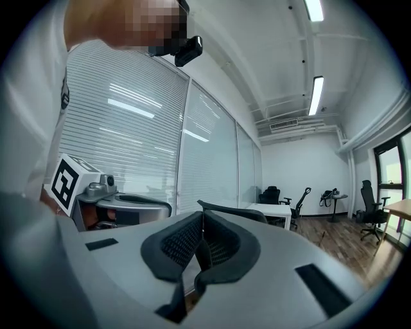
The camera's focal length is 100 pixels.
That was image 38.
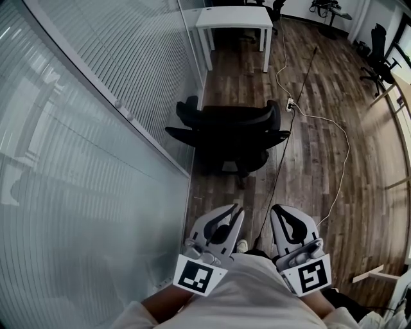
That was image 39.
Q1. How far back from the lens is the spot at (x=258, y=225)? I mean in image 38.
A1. 2.6 inches

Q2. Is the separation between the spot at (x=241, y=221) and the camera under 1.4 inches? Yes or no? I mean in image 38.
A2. no

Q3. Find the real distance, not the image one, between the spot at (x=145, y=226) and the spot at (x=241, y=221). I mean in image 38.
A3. 3.2 inches

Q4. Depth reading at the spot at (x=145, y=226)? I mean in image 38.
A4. 2.5 inches

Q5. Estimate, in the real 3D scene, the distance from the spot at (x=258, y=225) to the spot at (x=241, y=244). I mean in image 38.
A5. 1.1 inches

